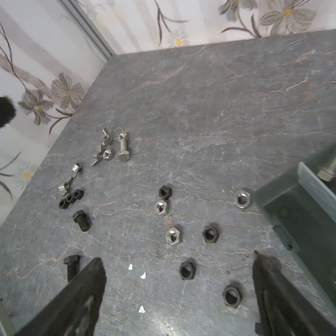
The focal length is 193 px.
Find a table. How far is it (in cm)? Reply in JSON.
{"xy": [222, 97], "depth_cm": 39.4}
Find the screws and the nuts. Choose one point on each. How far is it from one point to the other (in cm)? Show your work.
Screws: at (81, 219), depth ≈ 39.8 cm
Nuts: at (210, 234), depth ≈ 29.0 cm
Gap across the image ≈ 24.8 cm
Depth gap = 39.8 - 29.0 = 10.8 cm
Straight-line distance = √(gap across the image² + depth gap²) = √(24.8² + 10.8²) = 27.0 cm
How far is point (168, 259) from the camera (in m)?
0.302
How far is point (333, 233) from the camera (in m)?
0.227
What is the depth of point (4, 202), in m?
0.576
